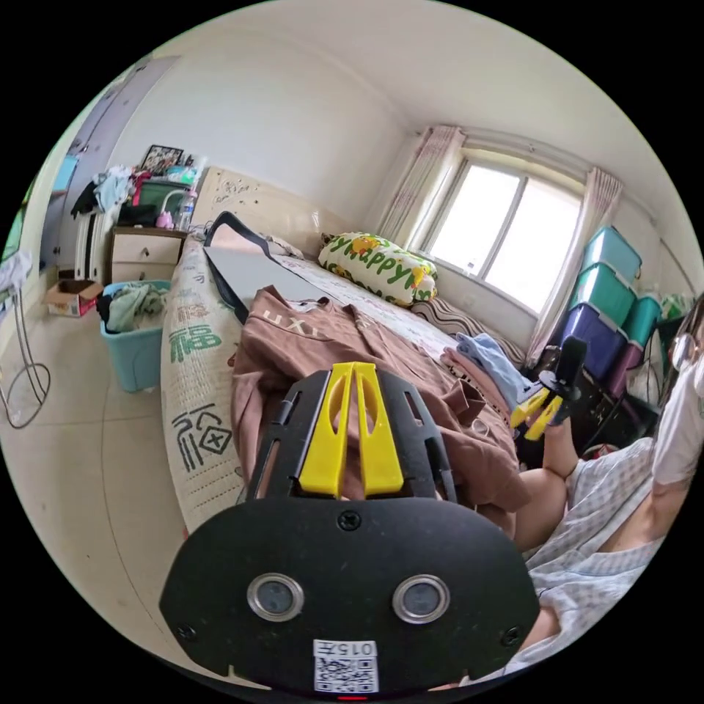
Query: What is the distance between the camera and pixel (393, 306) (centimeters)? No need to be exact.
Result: About 148 cm from the camera.
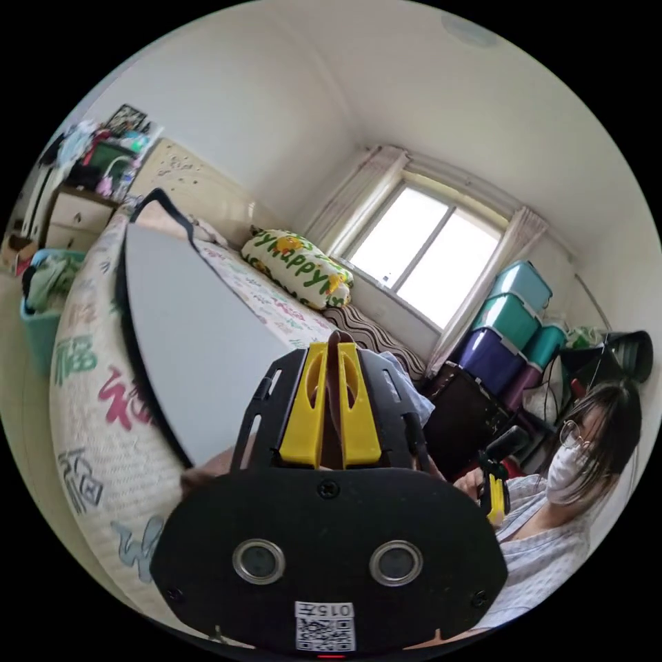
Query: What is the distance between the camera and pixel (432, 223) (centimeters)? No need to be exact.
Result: About 198 cm from the camera.
